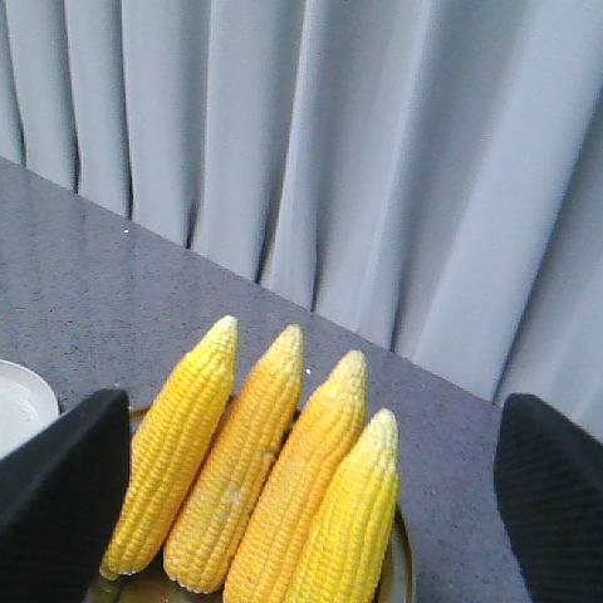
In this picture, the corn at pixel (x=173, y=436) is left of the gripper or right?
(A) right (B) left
(B) left
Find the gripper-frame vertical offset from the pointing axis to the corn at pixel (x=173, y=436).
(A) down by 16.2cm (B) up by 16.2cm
(A) down by 16.2cm
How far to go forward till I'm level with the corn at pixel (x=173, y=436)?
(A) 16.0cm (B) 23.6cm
(B) 23.6cm
